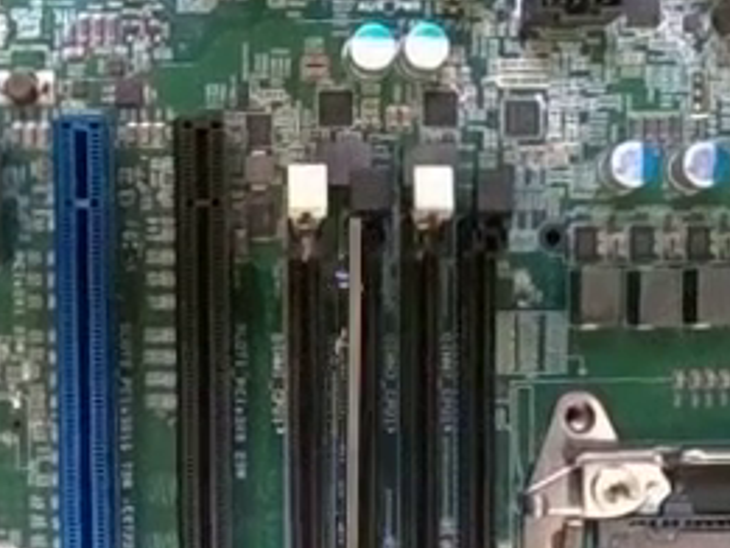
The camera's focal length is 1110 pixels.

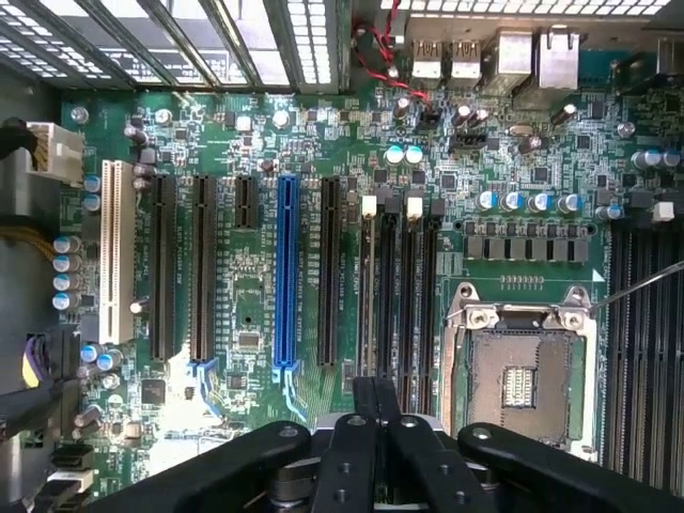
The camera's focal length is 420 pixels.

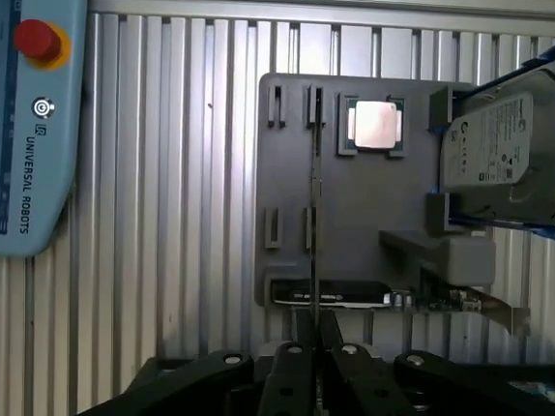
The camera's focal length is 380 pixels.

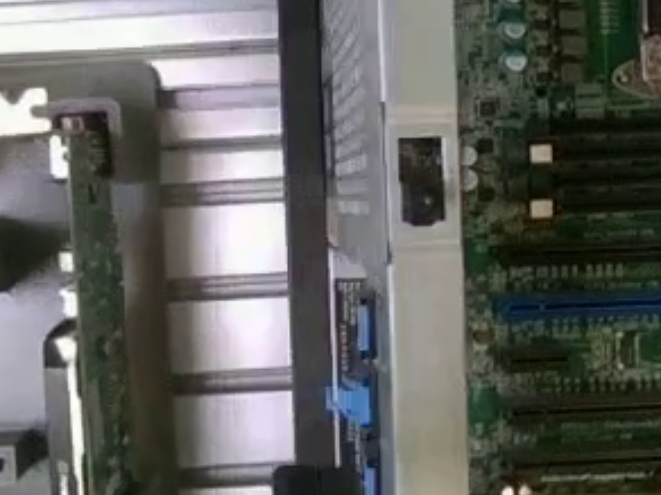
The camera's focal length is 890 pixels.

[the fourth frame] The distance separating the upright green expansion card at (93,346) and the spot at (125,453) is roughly 6 cm.
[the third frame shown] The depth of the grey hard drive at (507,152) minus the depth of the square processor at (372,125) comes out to -8 cm.
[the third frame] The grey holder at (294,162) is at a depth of 35 cm.
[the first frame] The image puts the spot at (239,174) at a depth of 20 cm.
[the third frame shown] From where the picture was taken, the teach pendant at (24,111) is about 31 cm away.
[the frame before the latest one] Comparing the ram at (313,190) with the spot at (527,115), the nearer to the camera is the spot at (527,115).
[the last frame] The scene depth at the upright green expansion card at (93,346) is 30 cm.
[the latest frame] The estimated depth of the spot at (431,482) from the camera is 21 cm.
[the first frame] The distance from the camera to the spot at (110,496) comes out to 19 cm.
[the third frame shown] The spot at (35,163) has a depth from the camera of 31 cm.
